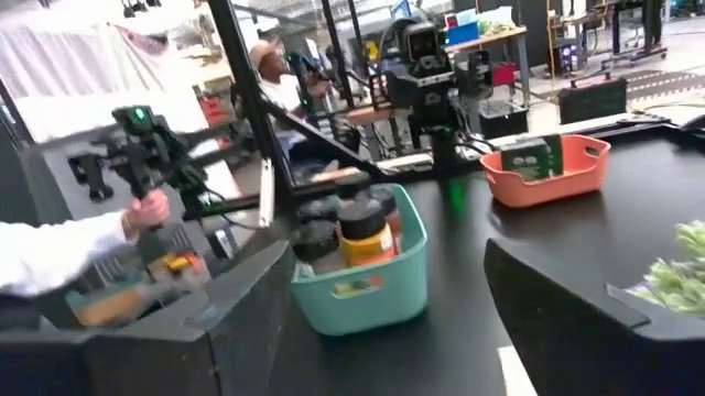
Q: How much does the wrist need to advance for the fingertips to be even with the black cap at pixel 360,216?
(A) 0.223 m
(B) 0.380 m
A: A
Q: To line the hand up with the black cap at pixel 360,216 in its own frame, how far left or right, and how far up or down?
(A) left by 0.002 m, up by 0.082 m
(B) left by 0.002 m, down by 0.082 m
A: B
